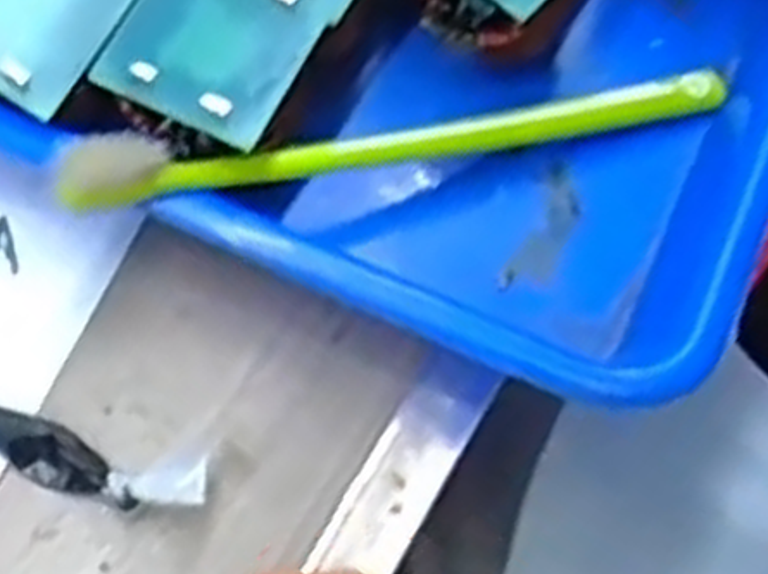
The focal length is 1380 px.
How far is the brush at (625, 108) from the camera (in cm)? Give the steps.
Edge pixels: (51, 180), (728, 83)
True size parallel to the image plane: about 17.8 cm
Size in pixels = sqrt((728 - 51)^2 + (180 - 83)^2) = 684 px
Depth = focal length * true size / size in pixels = 1380 * 17.8 / 684 = 35.9 cm
